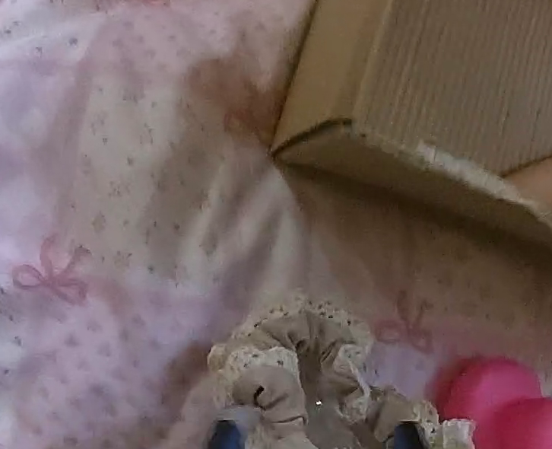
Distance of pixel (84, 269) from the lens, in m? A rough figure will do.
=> 0.14 m.
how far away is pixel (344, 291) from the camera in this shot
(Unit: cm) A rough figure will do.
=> 16 cm.
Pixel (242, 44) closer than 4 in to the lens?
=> No.
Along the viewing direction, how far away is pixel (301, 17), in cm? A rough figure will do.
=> 17 cm.
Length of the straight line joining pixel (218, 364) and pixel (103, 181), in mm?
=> 67 mm.
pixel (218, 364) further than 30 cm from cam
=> No.
